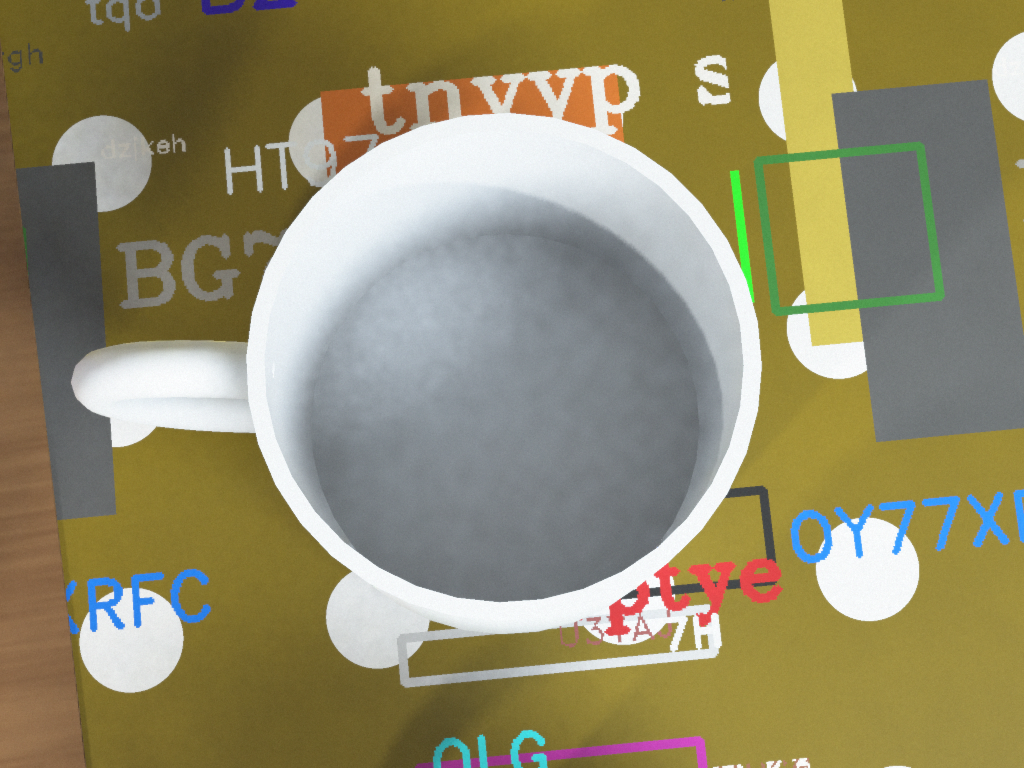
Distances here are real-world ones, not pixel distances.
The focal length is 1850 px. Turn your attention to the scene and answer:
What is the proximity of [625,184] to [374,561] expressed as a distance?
0.10m

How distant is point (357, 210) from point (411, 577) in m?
0.09

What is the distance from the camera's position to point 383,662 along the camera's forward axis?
38.0cm

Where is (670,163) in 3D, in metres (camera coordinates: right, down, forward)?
(0.034, -0.047, 0.397)

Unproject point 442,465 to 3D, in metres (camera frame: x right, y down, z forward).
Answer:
(-0.014, 0.017, 0.382)

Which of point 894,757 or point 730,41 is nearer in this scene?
point 894,757

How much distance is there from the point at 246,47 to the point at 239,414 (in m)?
0.09

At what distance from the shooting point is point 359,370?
0.39m

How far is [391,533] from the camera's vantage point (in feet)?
1.25

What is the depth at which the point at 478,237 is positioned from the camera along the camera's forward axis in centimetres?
39.0

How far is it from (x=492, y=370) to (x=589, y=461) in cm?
2.8

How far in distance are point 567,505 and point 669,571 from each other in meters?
0.03

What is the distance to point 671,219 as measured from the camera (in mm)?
326

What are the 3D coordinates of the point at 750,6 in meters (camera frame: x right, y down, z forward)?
(0.052, -0.082, 0.403)

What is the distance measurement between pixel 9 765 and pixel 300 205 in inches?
5.12

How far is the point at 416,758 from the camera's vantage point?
1.236 feet

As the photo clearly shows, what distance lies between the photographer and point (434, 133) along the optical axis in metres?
0.32

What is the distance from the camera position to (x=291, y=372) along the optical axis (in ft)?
1.14

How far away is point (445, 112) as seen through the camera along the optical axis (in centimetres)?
39.9
